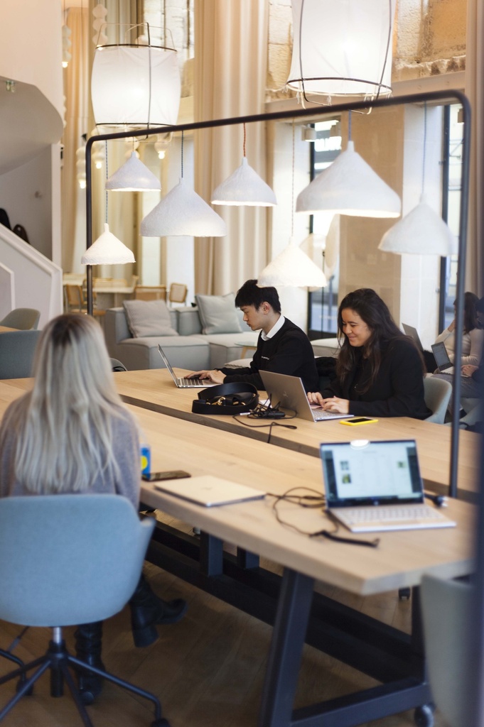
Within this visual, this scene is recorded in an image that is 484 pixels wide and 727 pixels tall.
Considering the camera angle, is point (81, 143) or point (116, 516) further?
point (81, 143)

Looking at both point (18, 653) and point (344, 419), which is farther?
point (344, 419)

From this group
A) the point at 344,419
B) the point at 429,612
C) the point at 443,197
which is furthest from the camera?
the point at 443,197

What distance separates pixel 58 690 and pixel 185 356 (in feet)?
20.8

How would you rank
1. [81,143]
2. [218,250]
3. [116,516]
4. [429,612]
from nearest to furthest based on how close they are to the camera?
[429,612], [116,516], [218,250], [81,143]

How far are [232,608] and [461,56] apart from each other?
20.4 ft

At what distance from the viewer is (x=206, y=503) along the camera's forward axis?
7.51 ft

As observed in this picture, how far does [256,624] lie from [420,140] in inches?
252

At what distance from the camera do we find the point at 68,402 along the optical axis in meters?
2.24

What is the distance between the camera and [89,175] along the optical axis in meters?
4.34

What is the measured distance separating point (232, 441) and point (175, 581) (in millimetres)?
948

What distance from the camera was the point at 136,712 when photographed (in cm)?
262

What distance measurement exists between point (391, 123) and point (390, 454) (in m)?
6.78

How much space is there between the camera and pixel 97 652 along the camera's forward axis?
2.73m

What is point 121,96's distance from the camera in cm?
467

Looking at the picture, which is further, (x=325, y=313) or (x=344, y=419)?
(x=325, y=313)

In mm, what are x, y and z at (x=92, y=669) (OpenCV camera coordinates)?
(-473, 967, 2533)

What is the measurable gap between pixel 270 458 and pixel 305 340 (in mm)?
1578

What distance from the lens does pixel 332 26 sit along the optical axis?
11.5ft

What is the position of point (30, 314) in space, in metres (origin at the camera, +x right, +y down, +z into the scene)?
(-2.03, -0.47, 7.72)

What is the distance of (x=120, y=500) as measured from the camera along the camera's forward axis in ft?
6.77

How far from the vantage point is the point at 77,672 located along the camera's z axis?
2.69 meters

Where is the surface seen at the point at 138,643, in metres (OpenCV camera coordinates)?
(-0.36, 0.97, 2.79)
